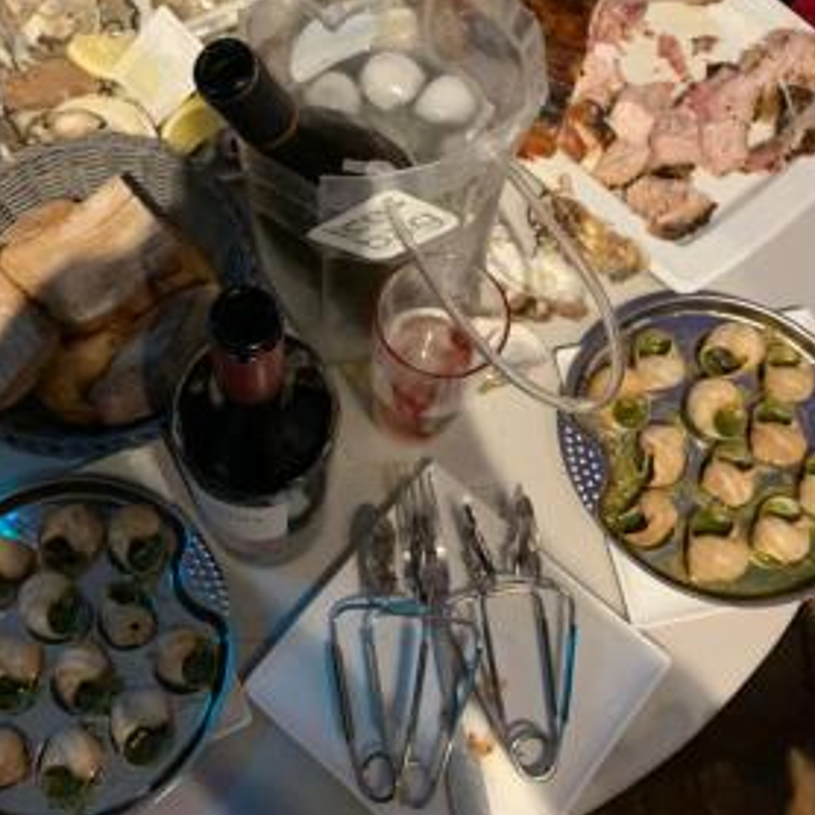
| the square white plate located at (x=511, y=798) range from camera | 80 centimetres. |
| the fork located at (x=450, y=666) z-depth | 83 centimetres. |
